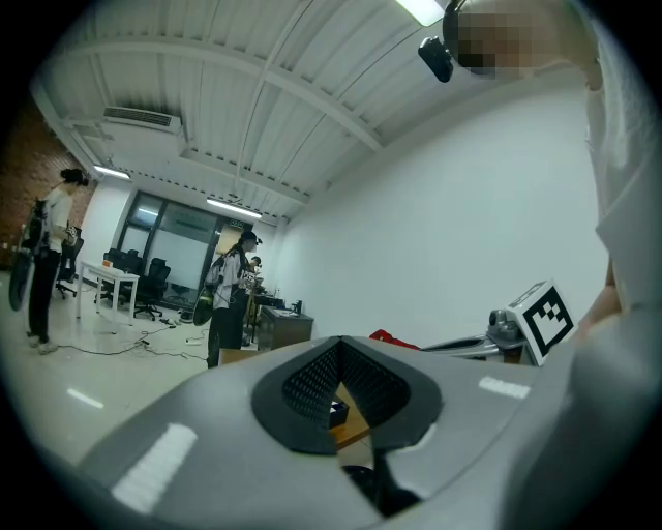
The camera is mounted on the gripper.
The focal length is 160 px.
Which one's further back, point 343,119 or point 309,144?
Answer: My answer is point 309,144.
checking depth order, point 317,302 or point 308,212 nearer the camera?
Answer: Point 317,302, I think.
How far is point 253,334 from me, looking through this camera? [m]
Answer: About 2.34 m.
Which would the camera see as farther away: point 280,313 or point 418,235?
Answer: Point 280,313 is more distant.
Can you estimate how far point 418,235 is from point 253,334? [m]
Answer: Approximately 2.74 m.
